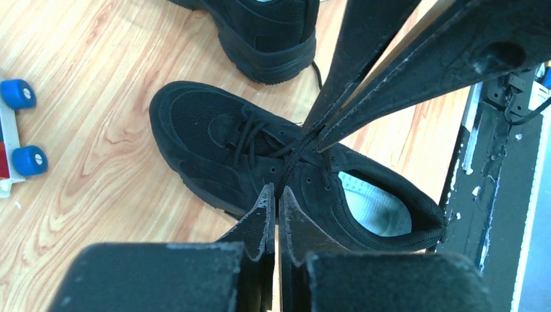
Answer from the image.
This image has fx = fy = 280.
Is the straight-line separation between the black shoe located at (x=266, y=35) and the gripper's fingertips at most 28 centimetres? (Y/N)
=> Y.
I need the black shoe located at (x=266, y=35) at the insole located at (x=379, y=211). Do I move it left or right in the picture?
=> Right.
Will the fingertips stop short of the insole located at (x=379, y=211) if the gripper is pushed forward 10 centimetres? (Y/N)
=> N.
